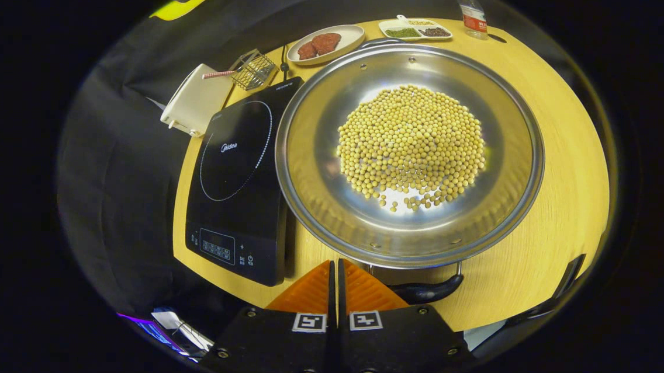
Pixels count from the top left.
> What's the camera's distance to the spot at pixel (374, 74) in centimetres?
About 20.6 centimetres from the camera.
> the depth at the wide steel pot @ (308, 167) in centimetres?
About 20.9 centimetres.
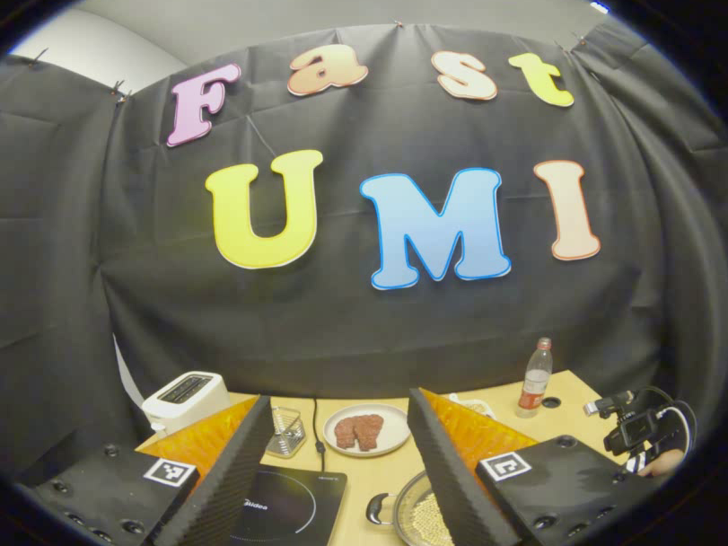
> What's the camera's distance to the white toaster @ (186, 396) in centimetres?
About 51.9 centimetres from the camera.
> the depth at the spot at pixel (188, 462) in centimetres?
About 6.8 centimetres.
